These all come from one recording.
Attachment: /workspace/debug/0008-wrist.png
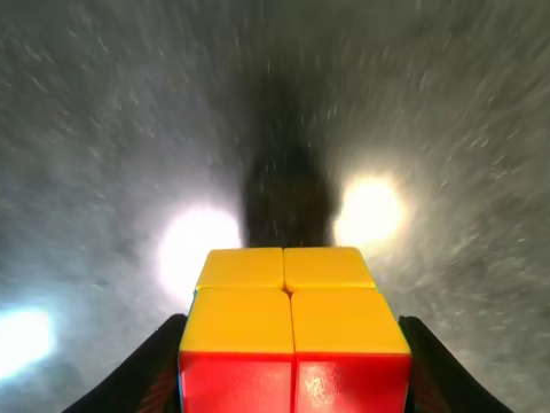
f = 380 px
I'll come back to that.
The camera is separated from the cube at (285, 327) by 3.2 inches.
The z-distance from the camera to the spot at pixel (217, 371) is 2.9 inches.
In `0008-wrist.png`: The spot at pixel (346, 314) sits 3.3 inches from the camera.
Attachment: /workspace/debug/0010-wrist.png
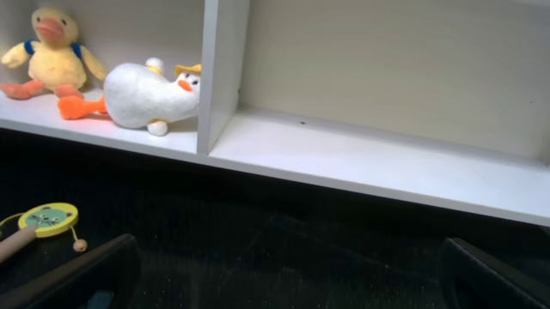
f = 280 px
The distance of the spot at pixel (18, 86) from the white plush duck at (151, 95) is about 8.2 inches.
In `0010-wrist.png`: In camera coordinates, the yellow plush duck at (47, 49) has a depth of 14.7 inches.
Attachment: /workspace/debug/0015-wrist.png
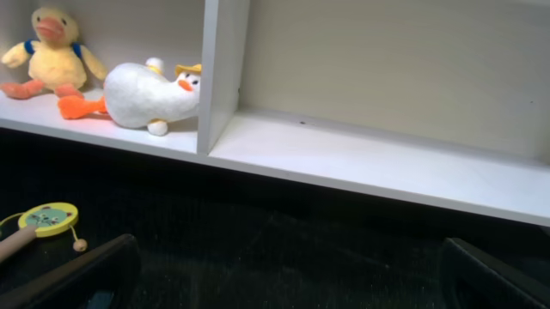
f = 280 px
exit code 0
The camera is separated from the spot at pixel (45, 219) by 11.4 inches.
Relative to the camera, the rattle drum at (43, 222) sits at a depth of 11.3 inches.
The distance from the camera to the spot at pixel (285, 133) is 16.0 inches.
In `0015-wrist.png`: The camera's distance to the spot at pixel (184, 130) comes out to 14.1 inches.
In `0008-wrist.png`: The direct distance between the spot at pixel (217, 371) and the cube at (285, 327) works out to 0.7 inches.
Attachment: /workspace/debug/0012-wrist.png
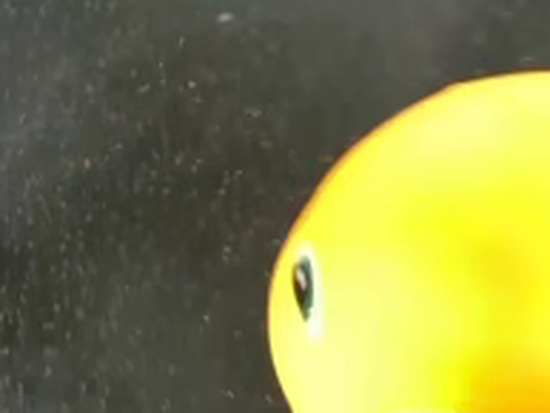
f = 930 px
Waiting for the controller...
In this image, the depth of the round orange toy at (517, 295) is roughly 4.6 inches.
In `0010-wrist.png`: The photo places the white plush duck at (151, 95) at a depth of 12.3 inches.
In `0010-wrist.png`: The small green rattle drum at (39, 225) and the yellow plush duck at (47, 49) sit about 9.4 inches from each other.
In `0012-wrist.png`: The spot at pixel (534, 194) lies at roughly 4.7 inches from the camera.
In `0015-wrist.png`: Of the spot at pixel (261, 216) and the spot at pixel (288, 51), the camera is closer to the spot at pixel (261, 216).
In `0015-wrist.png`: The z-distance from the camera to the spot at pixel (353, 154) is 15.3 inches.
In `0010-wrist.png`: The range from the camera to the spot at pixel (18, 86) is 14.5 inches.
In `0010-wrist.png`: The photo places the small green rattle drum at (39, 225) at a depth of 11.2 inches.
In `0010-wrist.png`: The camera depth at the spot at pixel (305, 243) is 13.4 inches.
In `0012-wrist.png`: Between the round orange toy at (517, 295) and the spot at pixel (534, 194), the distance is 0.5 inches.
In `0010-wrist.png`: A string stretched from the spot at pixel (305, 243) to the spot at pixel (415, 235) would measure 6.4 inches.
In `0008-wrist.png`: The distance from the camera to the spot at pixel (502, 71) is 5.3 inches.
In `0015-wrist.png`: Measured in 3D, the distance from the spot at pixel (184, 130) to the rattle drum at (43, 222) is 6.9 inches.
